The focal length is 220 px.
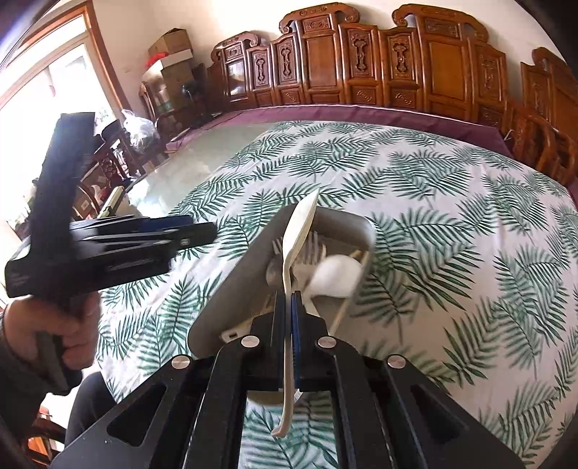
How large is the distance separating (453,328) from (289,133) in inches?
23.29

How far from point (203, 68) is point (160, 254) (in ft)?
6.969

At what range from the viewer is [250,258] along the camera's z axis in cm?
24.3

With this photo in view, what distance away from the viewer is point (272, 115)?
1113 millimetres

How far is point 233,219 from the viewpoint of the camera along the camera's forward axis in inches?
14.62

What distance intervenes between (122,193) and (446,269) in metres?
0.783

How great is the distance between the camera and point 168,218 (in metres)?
0.191

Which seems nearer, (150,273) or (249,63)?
(150,273)

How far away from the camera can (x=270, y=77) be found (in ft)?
3.892

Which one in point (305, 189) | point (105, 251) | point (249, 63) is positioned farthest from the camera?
point (249, 63)

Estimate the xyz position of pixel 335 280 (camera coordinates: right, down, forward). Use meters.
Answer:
(0.048, 0.038, 0.220)

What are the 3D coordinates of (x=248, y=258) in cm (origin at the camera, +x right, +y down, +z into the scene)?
(-4.3, 1.6, 24.1)

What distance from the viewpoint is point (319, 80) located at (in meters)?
1.042

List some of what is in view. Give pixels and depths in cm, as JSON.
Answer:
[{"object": "grey tray", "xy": [236, 296], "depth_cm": 23.4}]

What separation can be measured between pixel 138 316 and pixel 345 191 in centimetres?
39.3

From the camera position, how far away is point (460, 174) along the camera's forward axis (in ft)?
1.043

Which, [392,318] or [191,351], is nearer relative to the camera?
[191,351]

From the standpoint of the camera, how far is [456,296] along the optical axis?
0.193m
